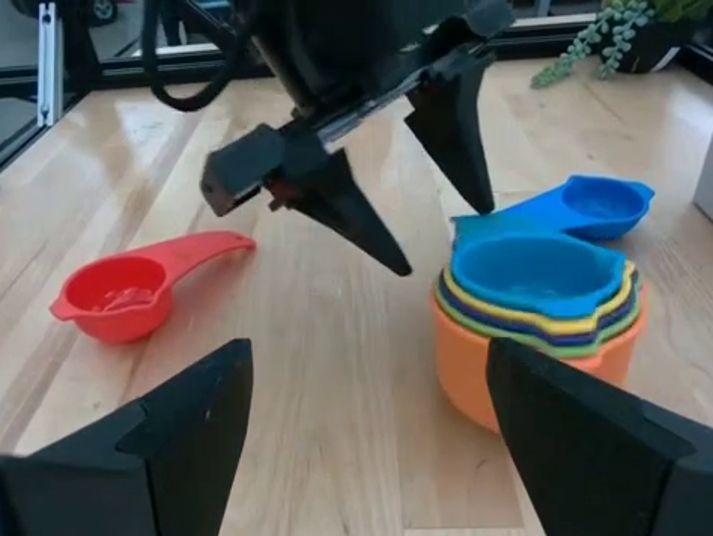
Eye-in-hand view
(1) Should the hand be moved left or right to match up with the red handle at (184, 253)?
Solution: In the photo, the red handle at (184, 253) is found to the left of the gripper.
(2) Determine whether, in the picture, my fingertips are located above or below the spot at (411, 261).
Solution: The fingertips appear below the spot at (411, 261) in the picture.
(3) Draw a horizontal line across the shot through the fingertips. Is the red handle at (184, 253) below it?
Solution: No.
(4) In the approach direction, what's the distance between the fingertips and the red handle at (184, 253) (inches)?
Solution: The axial distance from the jaws to the red handle at (184, 253) is 7.7 inches.
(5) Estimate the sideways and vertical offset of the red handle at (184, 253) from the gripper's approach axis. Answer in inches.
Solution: The in-plane displacement from the gripper axis to the red handle at (184, 253) amounts to 3.8 inches to the left and 1.6 inches down.
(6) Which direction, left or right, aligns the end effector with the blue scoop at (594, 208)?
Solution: Relative to the gripper, the blue scoop at (594, 208) is on the right.
